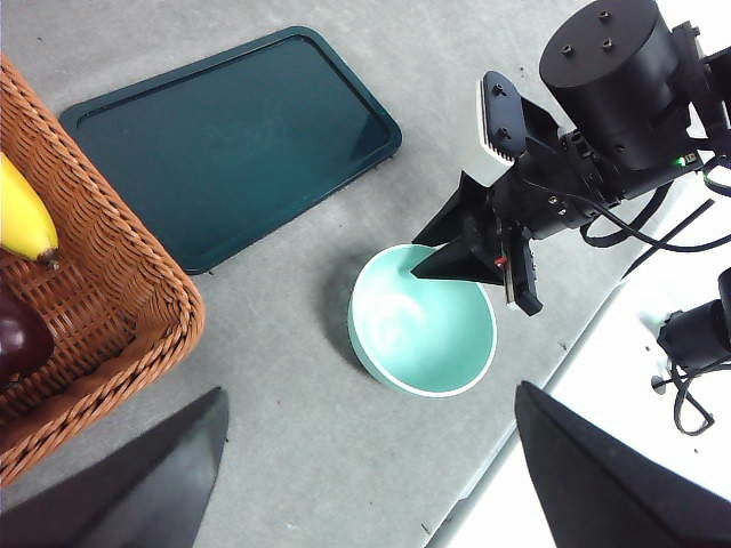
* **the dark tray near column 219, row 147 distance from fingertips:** 37.0 centimetres
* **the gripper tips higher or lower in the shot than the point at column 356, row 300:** lower
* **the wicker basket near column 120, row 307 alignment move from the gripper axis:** left by 17.1 centimetres, down by 7.2 centimetres
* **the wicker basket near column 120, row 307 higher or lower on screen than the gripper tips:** higher
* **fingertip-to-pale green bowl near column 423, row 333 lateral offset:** right by 4.1 centimetres
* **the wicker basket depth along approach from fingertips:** 21.4 centimetres
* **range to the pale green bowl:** 44.5 centimetres
